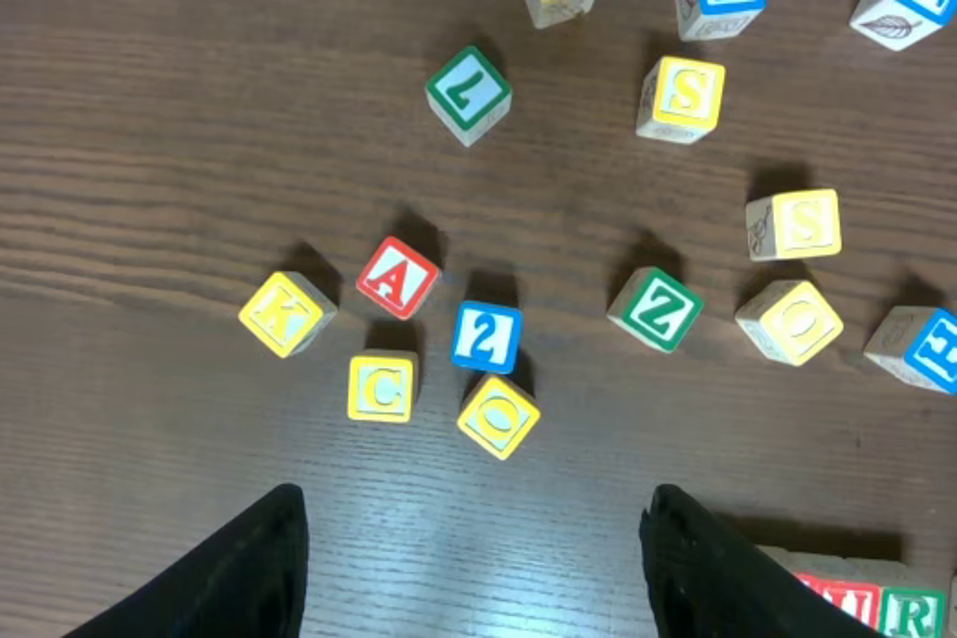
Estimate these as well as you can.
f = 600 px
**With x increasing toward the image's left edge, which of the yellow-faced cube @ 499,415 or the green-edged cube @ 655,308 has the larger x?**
the yellow-faced cube

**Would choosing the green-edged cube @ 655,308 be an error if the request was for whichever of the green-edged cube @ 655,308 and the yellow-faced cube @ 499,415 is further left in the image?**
yes

